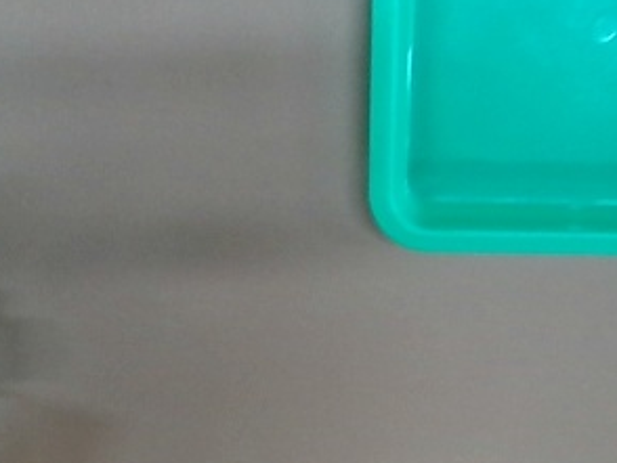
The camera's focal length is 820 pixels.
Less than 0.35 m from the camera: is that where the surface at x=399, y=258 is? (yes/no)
no
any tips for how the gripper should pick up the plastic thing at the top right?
Pinch it by the raised rim and keep it level as you lift.
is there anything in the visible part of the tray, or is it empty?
The part of the tray in view is empty.
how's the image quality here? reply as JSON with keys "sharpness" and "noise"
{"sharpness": "soft", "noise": "some grain visible"}
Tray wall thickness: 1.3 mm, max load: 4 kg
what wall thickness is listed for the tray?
The listed wall thickness is 1.3 mm.
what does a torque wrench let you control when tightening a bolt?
How much torque is applied
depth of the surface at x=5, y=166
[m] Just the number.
0.510
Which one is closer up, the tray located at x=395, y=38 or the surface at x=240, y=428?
tray located at x=395, y=38
